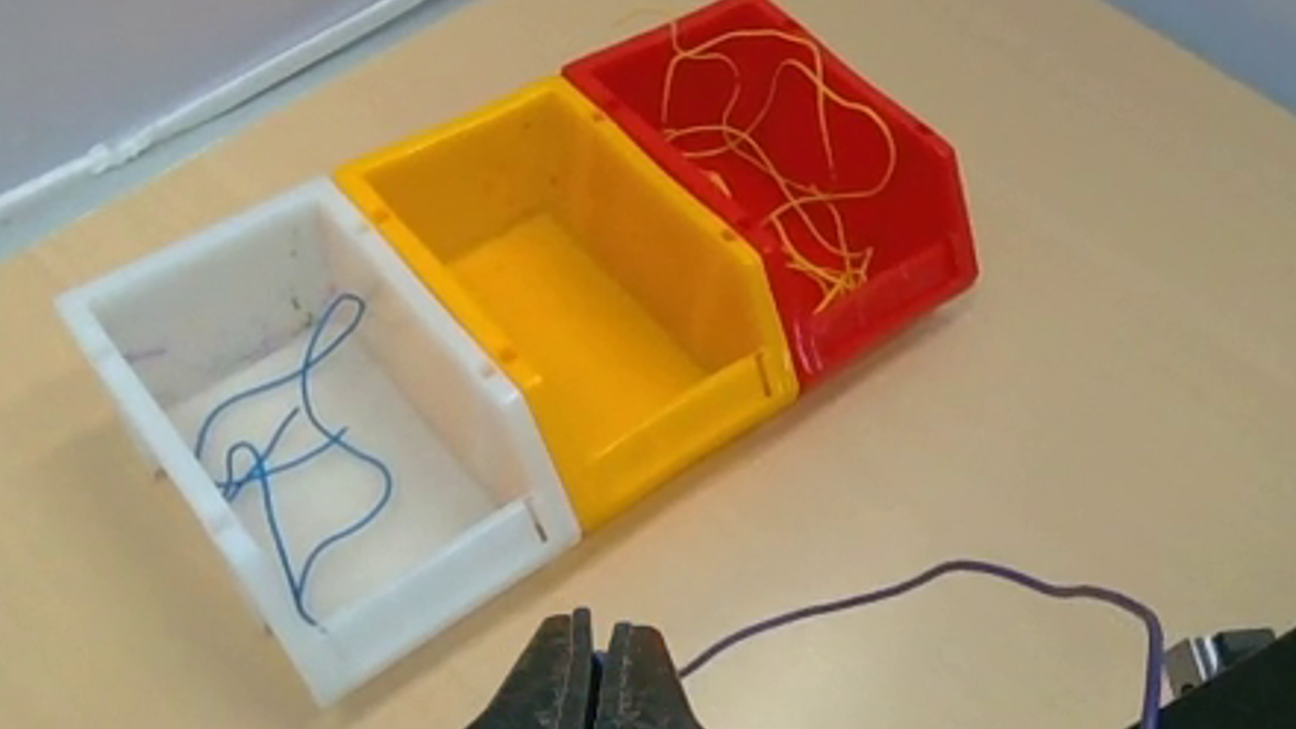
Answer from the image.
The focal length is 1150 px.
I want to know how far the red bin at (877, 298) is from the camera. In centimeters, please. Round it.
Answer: Somewhere near 52 centimeters.
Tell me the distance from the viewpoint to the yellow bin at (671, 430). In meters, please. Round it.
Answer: About 0.47 meters from the camera.
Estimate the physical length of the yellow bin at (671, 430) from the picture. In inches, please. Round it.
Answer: Looks like 7 inches.
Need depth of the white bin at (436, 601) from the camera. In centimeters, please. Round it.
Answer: It's roughly 43 centimeters from the lens.
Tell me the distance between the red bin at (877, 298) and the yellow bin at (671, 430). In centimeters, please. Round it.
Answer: Around 12 centimeters, point to point.
